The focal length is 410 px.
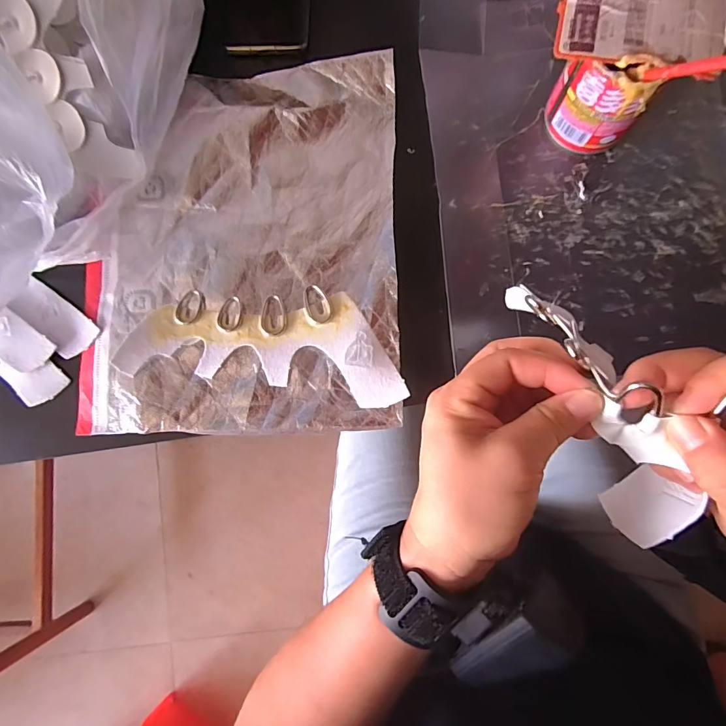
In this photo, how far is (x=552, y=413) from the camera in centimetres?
19.0

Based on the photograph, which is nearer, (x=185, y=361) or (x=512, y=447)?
(x=512, y=447)

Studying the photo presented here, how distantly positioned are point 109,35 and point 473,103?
0.855 feet

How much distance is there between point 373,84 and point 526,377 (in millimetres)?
278

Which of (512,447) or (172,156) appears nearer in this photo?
(512,447)

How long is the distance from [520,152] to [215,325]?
0.275 meters

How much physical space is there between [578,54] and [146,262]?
340 millimetres

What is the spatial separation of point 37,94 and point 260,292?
0.201 meters

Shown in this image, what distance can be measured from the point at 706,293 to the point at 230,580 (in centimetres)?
108.8

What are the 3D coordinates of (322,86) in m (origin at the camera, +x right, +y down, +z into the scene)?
(-0.033, -0.227, 0.337)

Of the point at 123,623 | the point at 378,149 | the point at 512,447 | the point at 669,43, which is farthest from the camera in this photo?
the point at 123,623

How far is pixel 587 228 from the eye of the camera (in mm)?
312

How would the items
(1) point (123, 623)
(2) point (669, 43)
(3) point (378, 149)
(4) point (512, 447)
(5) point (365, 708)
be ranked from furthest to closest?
(1) point (123, 623) > (3) point (378, 149) > (2) point (669, 43) > (5) point (365, 708) > (4) point (512, 447)

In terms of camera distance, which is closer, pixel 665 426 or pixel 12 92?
pixel 665 426

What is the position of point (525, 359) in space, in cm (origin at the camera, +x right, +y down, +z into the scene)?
(7.8, -0.2, 19.8)

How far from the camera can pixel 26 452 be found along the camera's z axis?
0.323m

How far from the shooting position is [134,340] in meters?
0.318

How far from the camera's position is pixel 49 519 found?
3.057 ft

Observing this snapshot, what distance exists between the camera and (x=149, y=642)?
0.998m

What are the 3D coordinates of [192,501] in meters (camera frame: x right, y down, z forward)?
(-0.432, 0.350, 1.043)

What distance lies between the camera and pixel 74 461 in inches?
41.43

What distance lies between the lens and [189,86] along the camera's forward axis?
1.108ft

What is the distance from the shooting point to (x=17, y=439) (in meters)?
0.325
